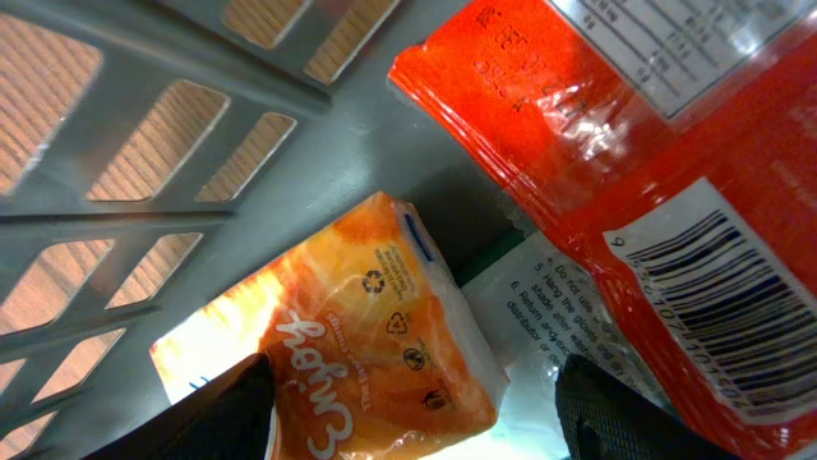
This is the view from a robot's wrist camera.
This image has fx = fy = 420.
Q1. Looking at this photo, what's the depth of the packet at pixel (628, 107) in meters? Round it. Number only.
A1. 0.07

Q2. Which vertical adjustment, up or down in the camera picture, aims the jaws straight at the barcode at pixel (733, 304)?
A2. up

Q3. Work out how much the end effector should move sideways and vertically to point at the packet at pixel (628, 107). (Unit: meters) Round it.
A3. 0.04 right, 0.06 up

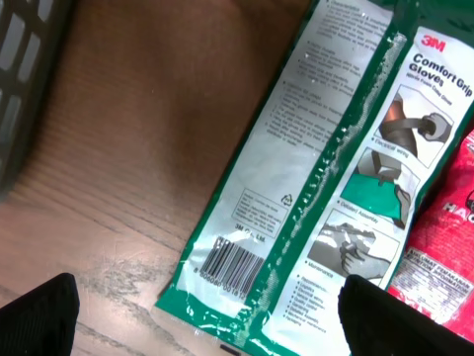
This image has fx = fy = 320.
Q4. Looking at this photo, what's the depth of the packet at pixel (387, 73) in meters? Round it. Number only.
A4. 0.22

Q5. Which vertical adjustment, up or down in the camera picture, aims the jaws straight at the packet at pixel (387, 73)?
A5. up

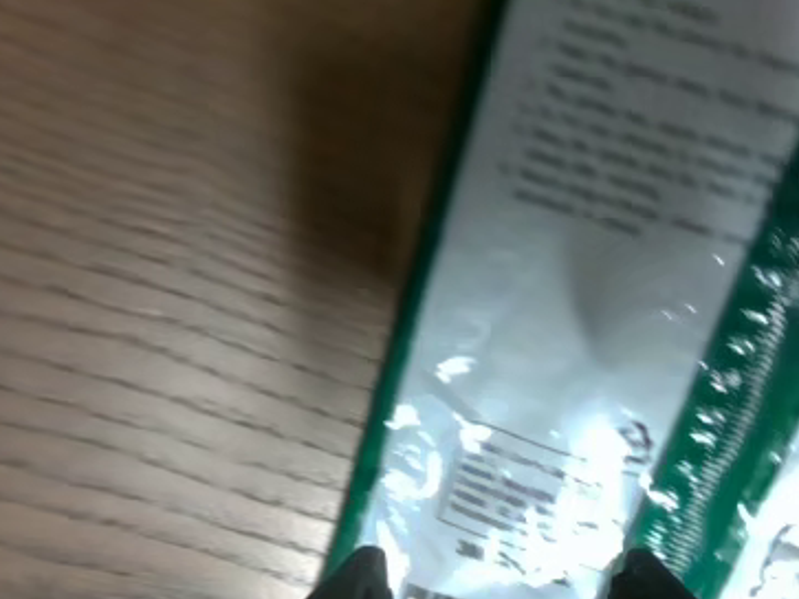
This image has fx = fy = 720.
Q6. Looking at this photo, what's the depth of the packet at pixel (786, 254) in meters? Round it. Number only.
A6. 0.12

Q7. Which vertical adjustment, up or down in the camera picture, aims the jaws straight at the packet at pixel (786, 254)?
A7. up

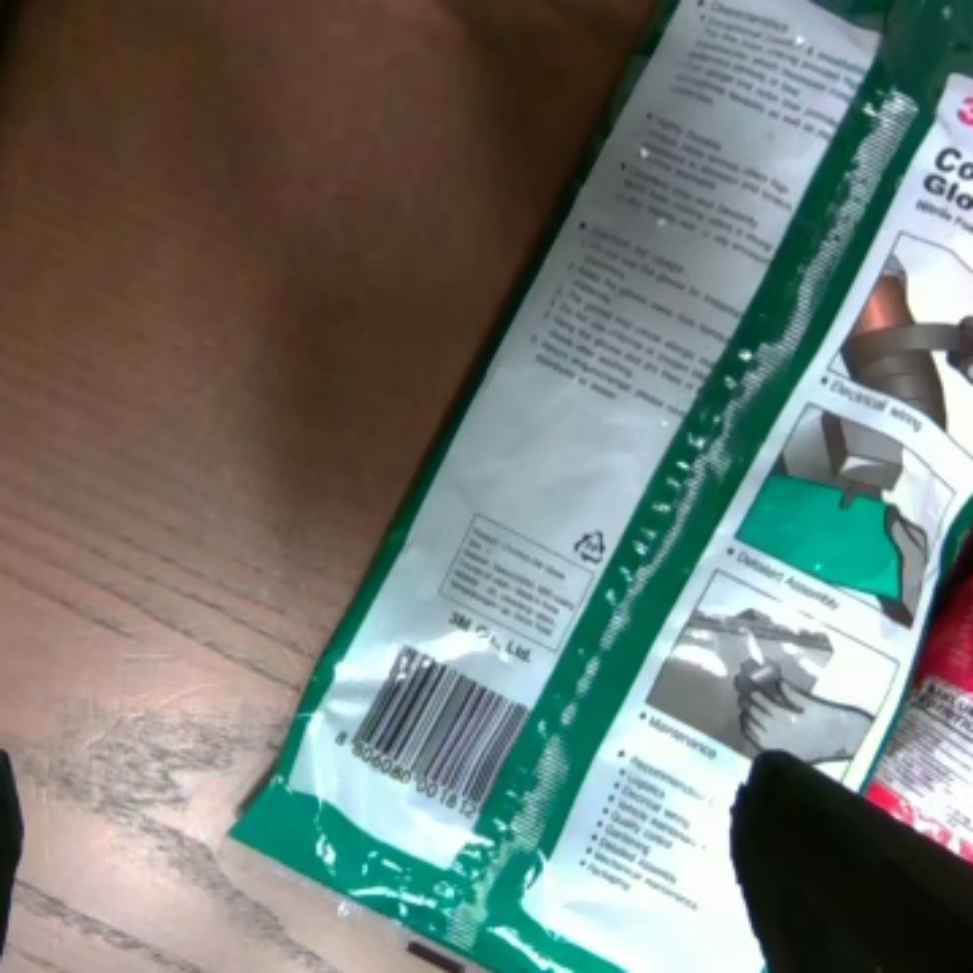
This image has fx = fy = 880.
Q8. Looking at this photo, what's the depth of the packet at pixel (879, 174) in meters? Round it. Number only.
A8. 0.22

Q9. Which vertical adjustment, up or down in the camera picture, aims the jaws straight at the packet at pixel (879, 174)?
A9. up

